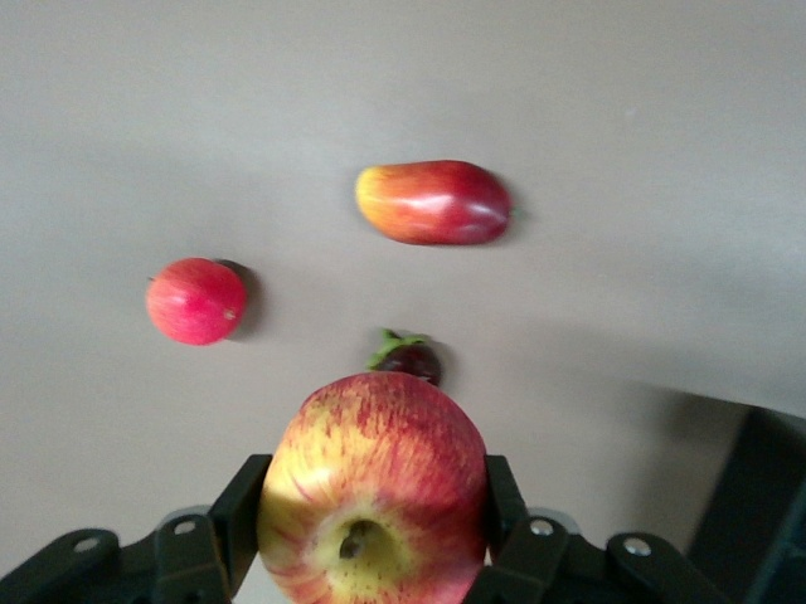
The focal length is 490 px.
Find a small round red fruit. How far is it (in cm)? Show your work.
Position in the image: (195, 301)
Edges: (149, 286), (242, 317)
Size in the image = √((242 - 149)² + (317 - 286)²) = 98 px
Actual size ≈ 8.1 cm
Distance = focal length × actual size / size in the image = 490 × 8.1 / 98 = 40.5 cm
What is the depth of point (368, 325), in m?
0.442
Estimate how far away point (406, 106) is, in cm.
39.8
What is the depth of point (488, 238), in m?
0.367
